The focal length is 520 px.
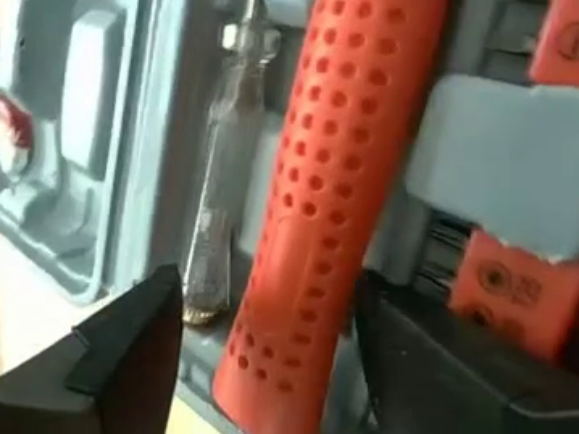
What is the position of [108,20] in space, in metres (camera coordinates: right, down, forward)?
(-0.045, -0.049, 0.124)

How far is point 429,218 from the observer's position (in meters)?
0.089

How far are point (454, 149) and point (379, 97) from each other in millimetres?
14

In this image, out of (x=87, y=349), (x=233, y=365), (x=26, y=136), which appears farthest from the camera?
(x=26, y=136)

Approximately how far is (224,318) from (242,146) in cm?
4.1

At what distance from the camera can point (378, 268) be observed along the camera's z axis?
0.097m

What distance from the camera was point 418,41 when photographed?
8.2 centimetres

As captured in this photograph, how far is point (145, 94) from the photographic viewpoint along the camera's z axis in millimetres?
113

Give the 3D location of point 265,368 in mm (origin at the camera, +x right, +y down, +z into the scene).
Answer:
(-5, 28, 98)

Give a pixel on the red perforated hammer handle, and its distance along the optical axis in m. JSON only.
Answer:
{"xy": [331, 162], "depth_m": 0.088}

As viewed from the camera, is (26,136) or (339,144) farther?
(26,136)

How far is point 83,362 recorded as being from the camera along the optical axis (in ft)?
0.211

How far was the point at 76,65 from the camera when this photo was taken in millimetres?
131

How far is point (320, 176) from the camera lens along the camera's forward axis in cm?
8.9

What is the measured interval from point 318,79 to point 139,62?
1.91 inches

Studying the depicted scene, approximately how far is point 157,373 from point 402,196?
0.050m

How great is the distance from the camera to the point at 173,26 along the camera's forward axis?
10.3 cm

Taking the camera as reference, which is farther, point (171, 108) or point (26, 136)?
point (26, 136)
